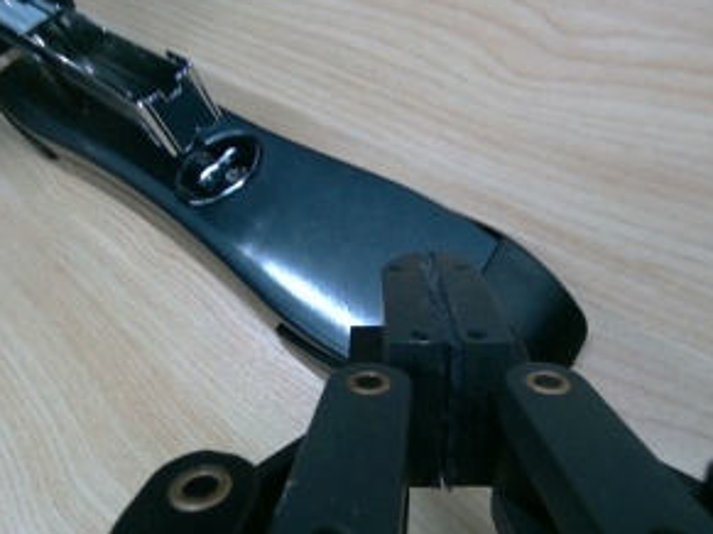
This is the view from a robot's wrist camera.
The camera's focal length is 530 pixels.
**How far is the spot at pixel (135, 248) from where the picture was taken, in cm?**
Roughly 17.2 centimetres

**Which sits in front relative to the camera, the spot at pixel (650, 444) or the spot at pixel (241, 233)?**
The spot at pixel (650, 444)

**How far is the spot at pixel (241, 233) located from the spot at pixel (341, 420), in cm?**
Roughly 9.3 centimetres

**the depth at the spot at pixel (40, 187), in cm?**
Roughly 20.1 centimetres

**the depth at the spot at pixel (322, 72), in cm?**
Roughly 19.8 centimetres

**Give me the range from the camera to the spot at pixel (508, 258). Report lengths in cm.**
Roughly 10.5 centimetres

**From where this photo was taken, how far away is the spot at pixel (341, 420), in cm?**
Roughly 6.1 centimetres

